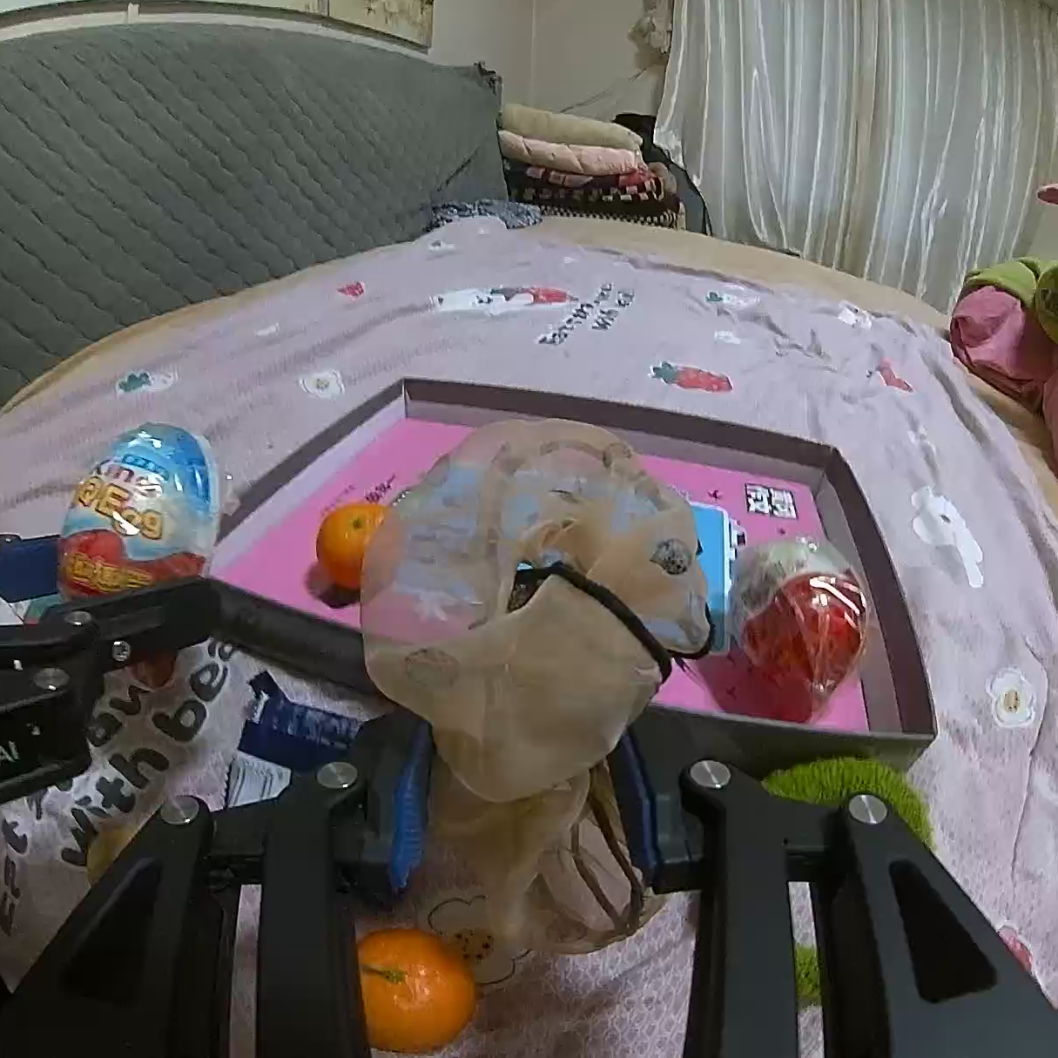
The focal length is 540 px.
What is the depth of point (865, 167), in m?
1.712
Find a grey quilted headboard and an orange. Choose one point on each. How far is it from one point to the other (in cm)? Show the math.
Grey quilted headboard: pixel (238, 140), depth ≈ 63.9 cm
Orange: pixel (345, 533), depth ≈ 21.3 cm
Offset in the image plane ≈ 81.0 cm
Depth offset = 63.9 - 21.3 = 42.6 cm
Distance = sqrt(offset in the image plane^2 + depth offset^2) = sqrt(81.0^2 + 42.6^2) = 91.5 cm
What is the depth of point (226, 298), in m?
0.688
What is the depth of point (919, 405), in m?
0.447
